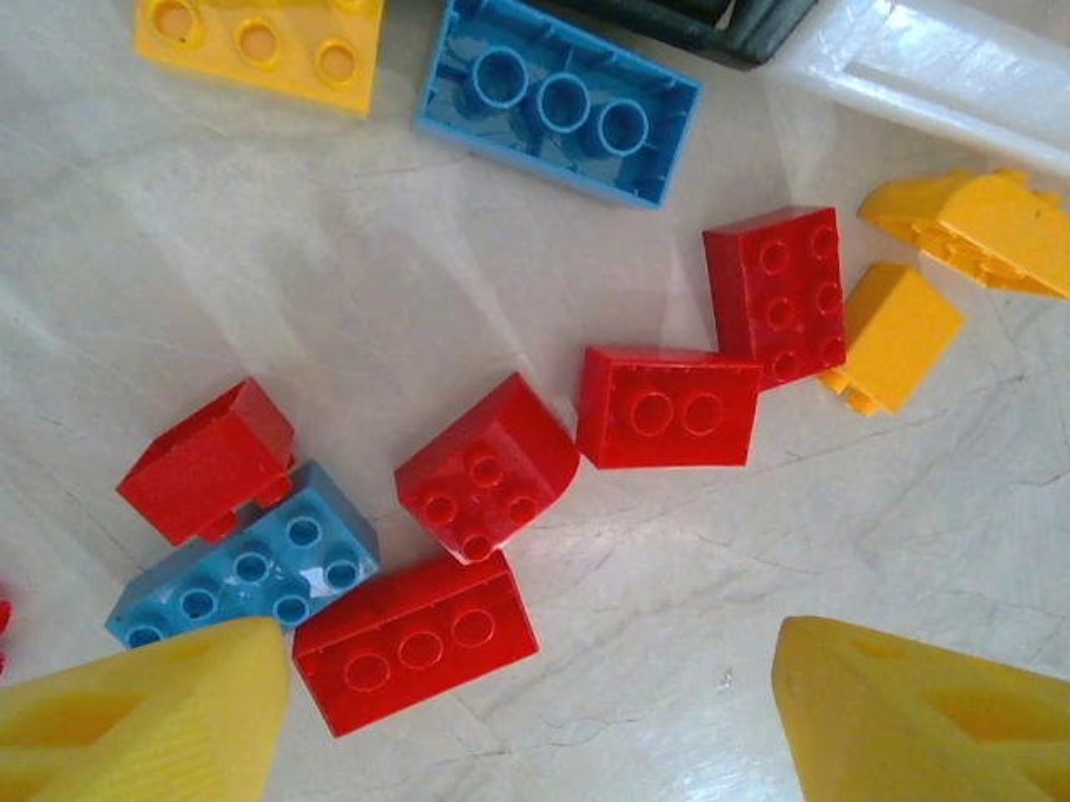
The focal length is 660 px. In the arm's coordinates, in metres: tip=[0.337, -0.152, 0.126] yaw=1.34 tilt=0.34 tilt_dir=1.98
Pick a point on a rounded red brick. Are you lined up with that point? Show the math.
Rounded red brick: pixel (485, 468)
Going straight down, the gripper lands at: (433, 451)
Offset right in the image: about 0.013 m
Offset up in the image: about -0.004 m
Image right, in the arm's axes = (cos(yaw), sin(yaw)) = (cos(1.34), sin(1.34)) = (0.229, 0.973)
Image up, in the arm's axes = (-sin(yaw), cos(yaw)) = (-0.973, 0.229)
Move = offset right * image right + offset up * image up = 0.013 * (0.229, 0.973) + (-0.004) * (-0.973, 0.229) = (0.007, 0.012) m
Goal = tip + move = (0.337, -0.152) + (0.007, 0.012) = (0.344, -0.140) m
Distance to move = sqrt(0.007^2 + 0.012^2) = 0.014 m
Lined up (within 0.02 m)? 0.014 < 0.02, so yes
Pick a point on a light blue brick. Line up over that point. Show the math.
Light blue brick: pixel (251, 577)
Going straight down, the gripper lands at: (433, 451)
Offset right in the image: about -0.049 m
Offset up in the image: about -0.027 m
Image right, in the arm's axes = (cos(yaw), sin(yaw)) = (cos(1.34), sin(1.34)) = (0.229, 0.973)
Image up, in the arm's axes = (-sin(yaw), cos(yaw)) = (-0.973, 0.229)
Move = offset right * image right + offset up * image up = -0.049 * (0.229, 0.973) + (-0.027) * (-0.973, 0.229) = (0.015, -0.054) m
Goal = tip + move = (0.337, -0.152) + (0.015, -0.054) = (0.352, -0.206) m
Distance to move = sqrt(0.015^2 + (-0.054)^2) = 0.056 m
Already lined up (within 0.02 m)? 0.056 >= 0.02, so no
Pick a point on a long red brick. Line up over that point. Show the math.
Long red brick: pixel (415, 644)
Going straight down, the gripper lands at: (433, 451)
Offset right in the image: about -0.008 m
Offset up in the image: about -0.055 m
Image right, in the arm's axes = (cos(yaw), sin(yaw)) = (cos(1.34), sin(1.34)) = (0.229, 0.973)
Image up, in the arm's axes = (-sin(yaw), cos(yaw)) = (-0.973, 0.229)
Move = offset right * image right + offset up * image up = -0.008 * (0.229, 0.973) + (-0.055) * (-0.973, 0.229) = (0.052, -0.020) m
Goal = tip + move = (0.337, -0.152) + (0.052, -0.020) = (0.389, -0.172) m
Distance to move = sqrt(0.052^2 + (-0.020)^2) = 0.056 m
Already lined up (within 0.02 m)? 0.056 >= 0.02, so no
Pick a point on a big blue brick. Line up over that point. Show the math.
Big blue brick: pixel (560, 92)
Going straight down, the gripper lands at: (433, 451)
Offset right in the image: about 0.033 m
Offset up in the image: about 0.091 m
Image right, in the arm's axes = (cos(yaw), sin(yaw)) = (cos(1.34), sin(1.34)) = (0.229, 0.973)
Image up, in the arm's axes = (-sin(yaw), cos(yaw)) = (-0.973, 0.229)
Move = offset right * image right + offset up * image up = 0.033 * (0.229, 0.973) + 0.091 * (-0.973, 0.229) = (-0.081, 0.053) m
Goal = tip + move = (0.337, -0.152) + (-0.081, 0.053) = (0.256, -0.099) m
Distance to move = sqrt((-0.081)^2 + 0.053^2) = 0.097 m
Already lined up (within 0.02 m)? 0.097 >= 0.02, so no
